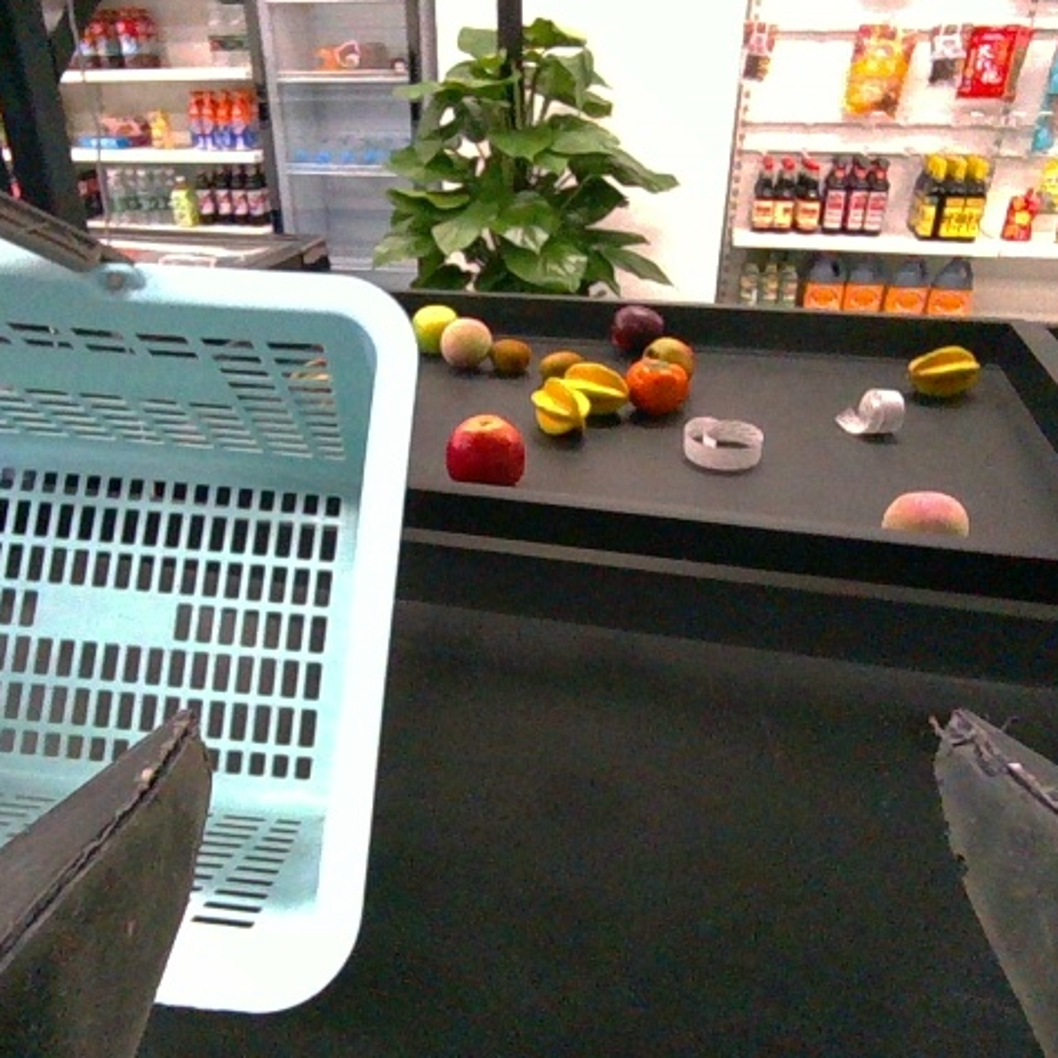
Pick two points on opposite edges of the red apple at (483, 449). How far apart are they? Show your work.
Real size: about 9.5 cm
Opposite edges: (447, 449), (523, 449)
Size in the image = 523 - 447 = 76 px
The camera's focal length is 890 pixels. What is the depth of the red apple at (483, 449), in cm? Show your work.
Depth = focal length * real size / size in the image = 890 * 9.5 / 76 = 111.2 cm
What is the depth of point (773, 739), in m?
0.688
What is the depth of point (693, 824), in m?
0.620
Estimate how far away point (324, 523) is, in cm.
53.4
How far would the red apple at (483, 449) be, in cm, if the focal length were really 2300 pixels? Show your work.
Depth = focal length * real size / size in the image = 2300 * 9.5 / 76 = 287.5 cm
